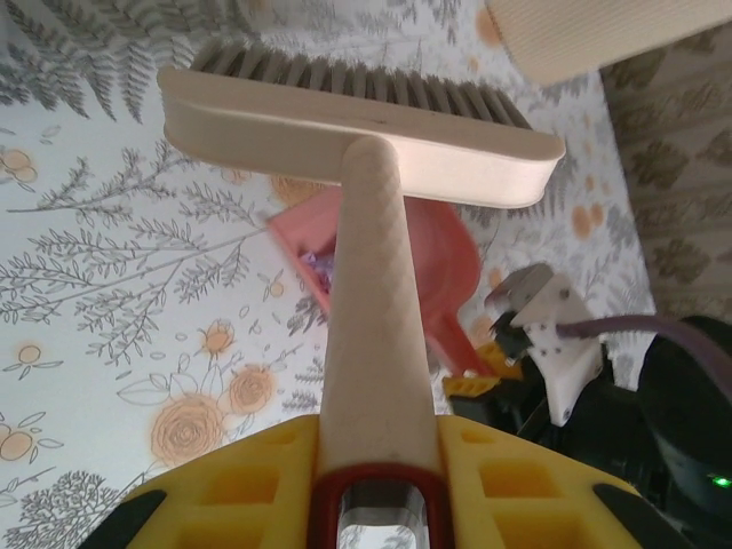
the pink dustpan near column 439, row 269 z-depth:
35.6 cm
the brush near column 364, row 114 camera range:
15.4 cm
farther item, the surface at column 57, row 56 vs the surface at column 406, row 118:
The surface at column 57, row 56
the surface at column 251, row 336 camera distance:
27.7 cm
depth to the surface at column 493, row 173:
16.6 cm
line length the brush near column 364, row 114 to the surface at column 493, row 173:
5.2 cm
